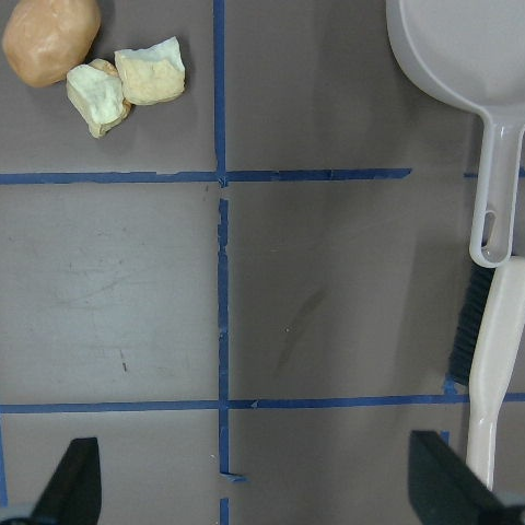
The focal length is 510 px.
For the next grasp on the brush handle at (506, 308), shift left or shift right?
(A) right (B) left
A
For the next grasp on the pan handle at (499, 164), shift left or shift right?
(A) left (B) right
B
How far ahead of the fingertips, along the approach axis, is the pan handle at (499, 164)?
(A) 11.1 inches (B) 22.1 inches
A
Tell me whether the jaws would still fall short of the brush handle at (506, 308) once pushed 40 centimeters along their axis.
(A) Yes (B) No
B
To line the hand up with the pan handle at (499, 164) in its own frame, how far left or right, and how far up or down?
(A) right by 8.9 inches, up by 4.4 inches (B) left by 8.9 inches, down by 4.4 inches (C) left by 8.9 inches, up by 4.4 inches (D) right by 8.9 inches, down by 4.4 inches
A
